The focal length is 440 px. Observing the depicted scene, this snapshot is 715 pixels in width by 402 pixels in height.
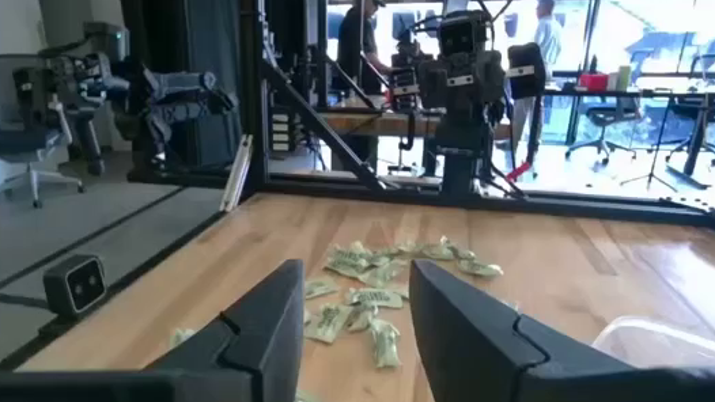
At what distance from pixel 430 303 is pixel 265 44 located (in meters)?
0.725

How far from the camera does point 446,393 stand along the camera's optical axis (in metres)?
0.087

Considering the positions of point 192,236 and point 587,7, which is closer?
point 192,236

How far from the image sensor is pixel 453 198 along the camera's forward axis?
0.753 m

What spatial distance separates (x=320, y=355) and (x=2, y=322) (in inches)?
70.46

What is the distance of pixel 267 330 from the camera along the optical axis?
0.221 ft

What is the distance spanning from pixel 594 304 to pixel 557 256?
0.121m

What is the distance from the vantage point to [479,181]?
776 mm

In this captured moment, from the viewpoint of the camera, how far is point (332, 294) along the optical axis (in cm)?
47.2

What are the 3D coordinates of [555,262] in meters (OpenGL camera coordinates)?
(0.242, -0.076, -0.561)

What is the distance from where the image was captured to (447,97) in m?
0.580

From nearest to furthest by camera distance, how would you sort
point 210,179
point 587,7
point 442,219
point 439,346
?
point 439,346 < point 442,219 < point 210,179 < point 587,7

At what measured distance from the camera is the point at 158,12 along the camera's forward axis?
3.461m

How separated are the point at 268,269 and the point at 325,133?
0.321 m

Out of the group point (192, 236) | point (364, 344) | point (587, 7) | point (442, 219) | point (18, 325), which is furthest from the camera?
point (587, 7)

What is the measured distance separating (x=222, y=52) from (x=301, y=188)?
10.729ft

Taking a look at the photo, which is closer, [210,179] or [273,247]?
[273,247]

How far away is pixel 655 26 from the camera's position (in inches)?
162.79

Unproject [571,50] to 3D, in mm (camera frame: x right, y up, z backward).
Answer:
(1990, 1400, -4290)

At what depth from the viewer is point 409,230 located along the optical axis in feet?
2.142

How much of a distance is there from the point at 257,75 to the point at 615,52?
4.444 metres

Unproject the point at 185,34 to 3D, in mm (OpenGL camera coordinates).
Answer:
(-1344, 1299, -3376)

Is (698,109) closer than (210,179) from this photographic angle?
No
